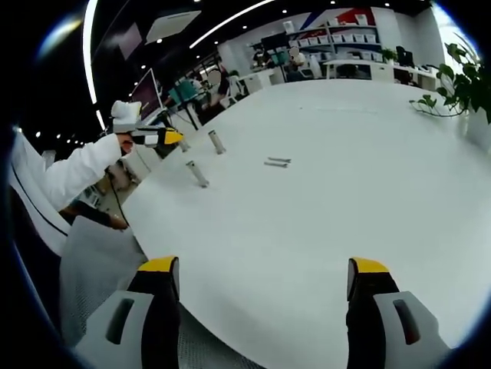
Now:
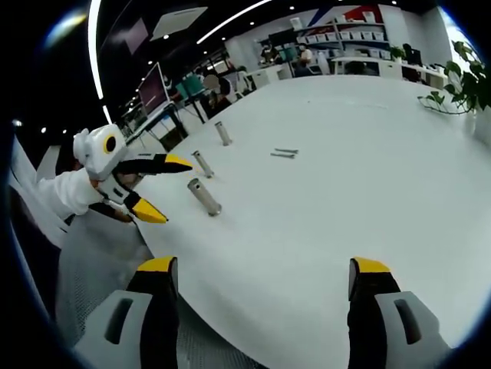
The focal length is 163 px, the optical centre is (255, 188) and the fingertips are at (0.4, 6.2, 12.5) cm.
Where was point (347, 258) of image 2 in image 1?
[344, 261]
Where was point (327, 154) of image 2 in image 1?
[319, 162]
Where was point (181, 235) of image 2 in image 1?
[177, 242]
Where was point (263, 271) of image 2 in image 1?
[259, 276]
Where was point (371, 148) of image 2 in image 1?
[363, 155]
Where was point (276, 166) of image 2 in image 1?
[270, 175]
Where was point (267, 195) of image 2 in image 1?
[261, 204]
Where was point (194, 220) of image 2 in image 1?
[190, 227]
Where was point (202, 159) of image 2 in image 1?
[197, 169]
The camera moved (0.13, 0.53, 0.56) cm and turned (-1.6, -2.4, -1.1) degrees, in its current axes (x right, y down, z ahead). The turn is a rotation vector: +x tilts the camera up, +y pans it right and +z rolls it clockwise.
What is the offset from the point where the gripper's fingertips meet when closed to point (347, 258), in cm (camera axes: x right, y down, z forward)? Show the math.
Match in image 1: (344, 261)
Lens distortion: too large to triangulate
Depth ≈ 13.5 cm
Right of the camera ≈ 9.3 cm
Down from the camera ≈ 7.1 cm
Offset = (right, down, depth) − fingertips = (9.3, 7.1, 13.5) − (0.4, 6.2, 12.5) = (8.9, 0.9, 1.0) cm
Between the fingers? no
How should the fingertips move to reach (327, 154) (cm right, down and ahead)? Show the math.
Match in image 1: (319, 162)
Lens distortion: small
Without the rotation = (319, 162) rotated by (1.6, 2.4, 1.1) degrees = (328, 158)
Shift in y = 158 − 154 = 4 px, too small to triangulate
Depth ≈ 25.4 cm
Right of the camera ≈ 12.2 cm
Down from the camera ≈ -5.7 cm
Offset = (right, down, depth) − fingertips = (12.2, -5.7, 25.4) − (0.4, 6.2, 12.5) = (11.8, -11.9, 12.9) cm
Between the fingers? no
